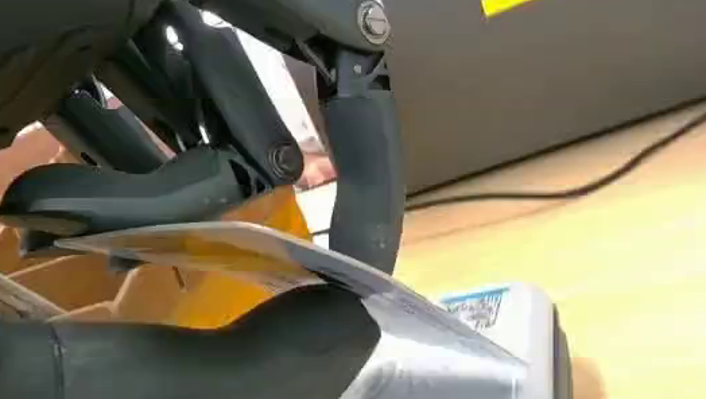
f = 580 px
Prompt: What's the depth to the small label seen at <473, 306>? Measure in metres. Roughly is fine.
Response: 0.18

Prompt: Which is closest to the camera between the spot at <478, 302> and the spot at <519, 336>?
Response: spot at <519, 336>

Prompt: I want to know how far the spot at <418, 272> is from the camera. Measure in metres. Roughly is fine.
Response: 0.33

